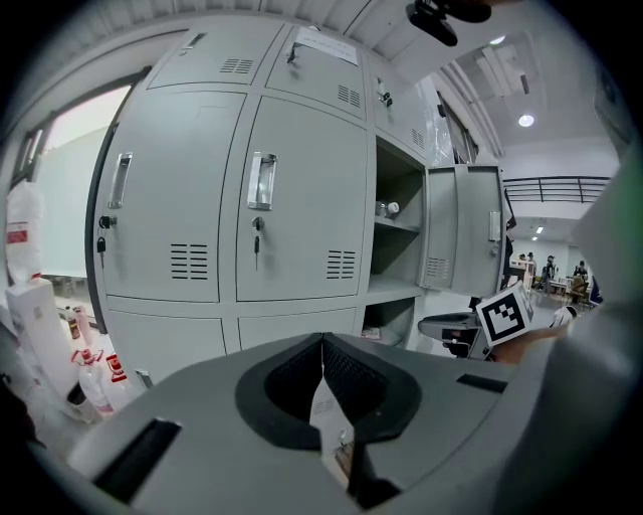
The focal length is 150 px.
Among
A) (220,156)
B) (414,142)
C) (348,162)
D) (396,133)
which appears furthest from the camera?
(414,142)

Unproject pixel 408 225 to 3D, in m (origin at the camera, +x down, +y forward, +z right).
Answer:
(-0.115, 0.479, 0.305)

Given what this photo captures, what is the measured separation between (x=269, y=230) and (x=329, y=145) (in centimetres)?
22.3

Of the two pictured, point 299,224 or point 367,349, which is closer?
point 367,349

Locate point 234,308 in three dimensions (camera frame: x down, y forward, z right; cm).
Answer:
(9.0, 24.6, -15.6)

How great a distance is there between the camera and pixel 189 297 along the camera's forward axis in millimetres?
212

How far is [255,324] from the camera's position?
0.265 metres

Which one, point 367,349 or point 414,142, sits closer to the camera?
point 367,349

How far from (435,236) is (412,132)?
373mm

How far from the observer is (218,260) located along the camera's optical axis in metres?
0.229

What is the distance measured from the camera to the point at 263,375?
55 millimetres

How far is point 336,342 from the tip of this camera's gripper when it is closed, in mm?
18

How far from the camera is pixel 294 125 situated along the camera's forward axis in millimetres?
247

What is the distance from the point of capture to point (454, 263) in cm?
38.8

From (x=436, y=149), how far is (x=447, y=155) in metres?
0.143

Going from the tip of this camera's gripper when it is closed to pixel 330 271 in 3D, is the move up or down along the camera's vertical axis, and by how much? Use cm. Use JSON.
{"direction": "up", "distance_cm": 2.8}

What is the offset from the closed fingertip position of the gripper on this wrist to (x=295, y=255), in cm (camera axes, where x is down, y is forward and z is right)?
(-5.9, 17.2, -5.5)

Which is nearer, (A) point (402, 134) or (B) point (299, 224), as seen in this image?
(B) point (299, 224)

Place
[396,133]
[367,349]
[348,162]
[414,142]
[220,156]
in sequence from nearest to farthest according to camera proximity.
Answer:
[367,349] → [220,156] → [348,162] → [396,133] → [414,142]

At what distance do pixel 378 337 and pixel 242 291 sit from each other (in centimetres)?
53.5

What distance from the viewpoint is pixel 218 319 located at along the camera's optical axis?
0.774 feet

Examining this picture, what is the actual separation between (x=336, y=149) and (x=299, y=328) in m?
0.394

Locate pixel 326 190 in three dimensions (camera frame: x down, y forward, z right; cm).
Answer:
(-13.8, 29.1, 1.0)

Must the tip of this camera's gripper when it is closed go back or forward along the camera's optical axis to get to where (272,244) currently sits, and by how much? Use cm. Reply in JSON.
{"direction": "forward", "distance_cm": 15.3}

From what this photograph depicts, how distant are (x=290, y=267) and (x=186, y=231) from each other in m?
0.195

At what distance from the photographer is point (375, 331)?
0.579 metres

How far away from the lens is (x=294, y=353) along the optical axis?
7.7 centimetres
